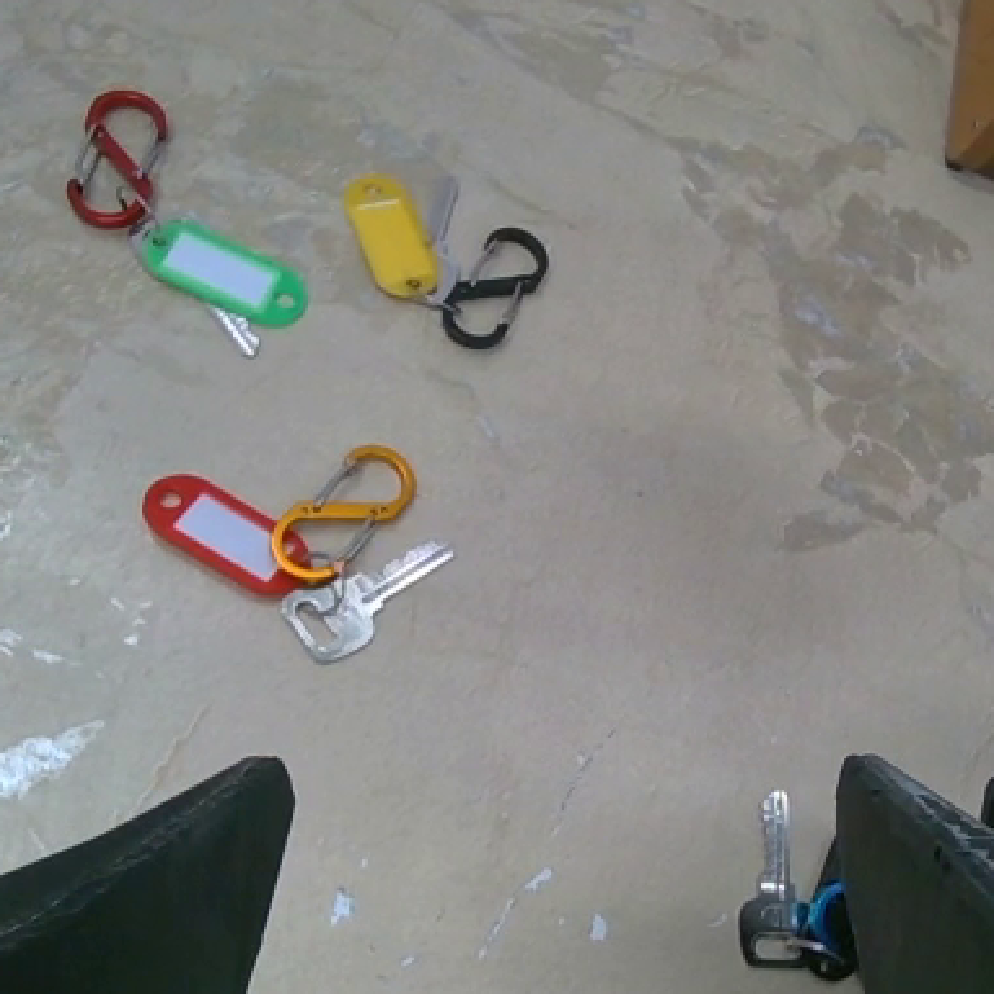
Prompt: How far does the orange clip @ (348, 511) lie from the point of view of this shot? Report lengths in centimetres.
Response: In this image, the depth of the orange clip @ (348, 511) is roughly 29.4 centimetres.

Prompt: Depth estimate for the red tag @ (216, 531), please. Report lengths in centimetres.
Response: The red tag @ (216, 531) has a depth from the camera of 28.1 centimetres.

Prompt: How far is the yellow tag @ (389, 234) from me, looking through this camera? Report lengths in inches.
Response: In this image, the depth of the yellow tag @ (389, 234) is roughly 12.9 inches.

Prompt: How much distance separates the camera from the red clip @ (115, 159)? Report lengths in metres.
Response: Looking through the camera, the red clip @ (115, 159) is about 0.305 metres away.

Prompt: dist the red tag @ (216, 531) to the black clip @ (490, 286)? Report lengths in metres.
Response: In the real scene, the red tag @ (216, 531) and the black clip @ (490, 286) are separated by 0.122 metres, point to point.

